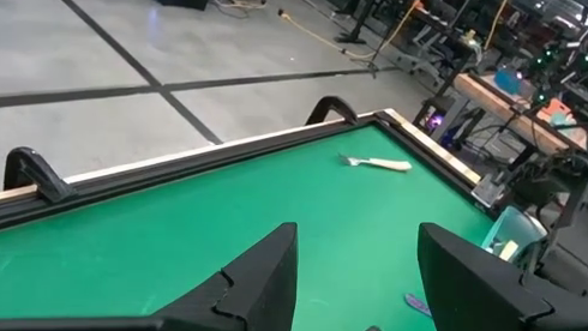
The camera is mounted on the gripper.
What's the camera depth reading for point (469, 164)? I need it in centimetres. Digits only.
275
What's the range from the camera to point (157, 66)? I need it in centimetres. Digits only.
240
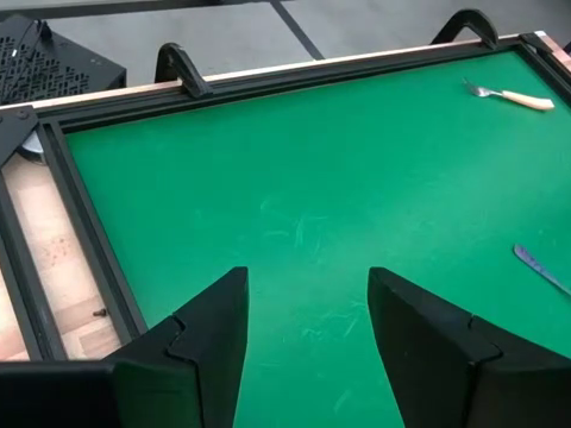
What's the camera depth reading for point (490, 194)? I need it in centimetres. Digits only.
52
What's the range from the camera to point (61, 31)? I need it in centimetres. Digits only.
150
